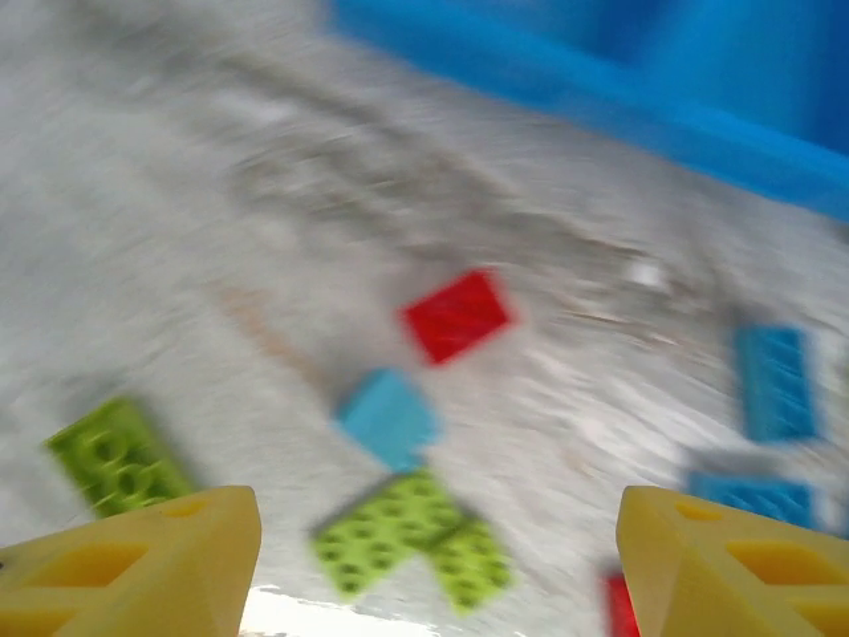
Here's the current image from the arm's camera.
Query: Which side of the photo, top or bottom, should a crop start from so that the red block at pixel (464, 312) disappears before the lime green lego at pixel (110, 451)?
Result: top
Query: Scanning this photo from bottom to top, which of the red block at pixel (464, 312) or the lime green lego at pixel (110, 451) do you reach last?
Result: the red block
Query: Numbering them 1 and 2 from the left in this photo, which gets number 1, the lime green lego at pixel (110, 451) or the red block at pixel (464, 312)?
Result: the lime green lego
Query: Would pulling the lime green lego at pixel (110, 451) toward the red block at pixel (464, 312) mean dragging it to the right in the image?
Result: yes
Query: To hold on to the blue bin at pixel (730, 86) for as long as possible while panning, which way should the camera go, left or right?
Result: right
